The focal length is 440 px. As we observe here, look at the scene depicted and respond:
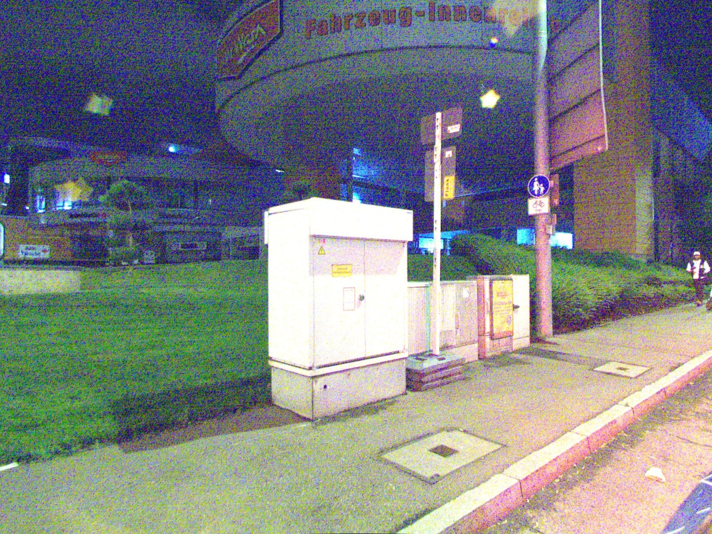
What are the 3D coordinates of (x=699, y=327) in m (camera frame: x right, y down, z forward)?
(7.37, 1.25, 9.41)

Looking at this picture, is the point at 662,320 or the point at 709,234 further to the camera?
the point at 709,234

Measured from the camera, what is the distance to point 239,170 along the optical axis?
170 feet

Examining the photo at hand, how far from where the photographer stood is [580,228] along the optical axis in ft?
84.6

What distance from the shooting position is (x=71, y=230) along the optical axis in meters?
56.8

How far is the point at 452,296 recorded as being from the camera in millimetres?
5925

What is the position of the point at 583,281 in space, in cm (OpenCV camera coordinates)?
(509, 31, 984)

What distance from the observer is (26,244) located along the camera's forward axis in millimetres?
53634

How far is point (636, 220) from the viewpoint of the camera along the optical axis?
23671mm

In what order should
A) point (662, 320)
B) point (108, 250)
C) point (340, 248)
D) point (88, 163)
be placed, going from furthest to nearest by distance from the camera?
point (88, 163)
point (108, 250)
point (662, 320)
point (340, 248)

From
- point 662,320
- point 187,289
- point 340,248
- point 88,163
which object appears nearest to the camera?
point 340,248

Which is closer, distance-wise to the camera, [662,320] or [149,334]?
[149,334]

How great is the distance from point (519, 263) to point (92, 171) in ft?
163

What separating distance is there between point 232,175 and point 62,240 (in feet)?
79.6

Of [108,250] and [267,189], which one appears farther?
[267,189]

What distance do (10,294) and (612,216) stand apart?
26663 mm

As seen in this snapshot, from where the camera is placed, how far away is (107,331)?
5.50m

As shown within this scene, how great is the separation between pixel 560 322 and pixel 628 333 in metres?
1.21

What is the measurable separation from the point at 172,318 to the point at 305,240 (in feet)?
11.3

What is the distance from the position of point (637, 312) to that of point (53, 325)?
1330 centimetres

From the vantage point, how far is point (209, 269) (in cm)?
1184

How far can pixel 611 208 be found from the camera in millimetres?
24568

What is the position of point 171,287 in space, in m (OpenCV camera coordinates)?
(-3.65, 0.39, 8.78)
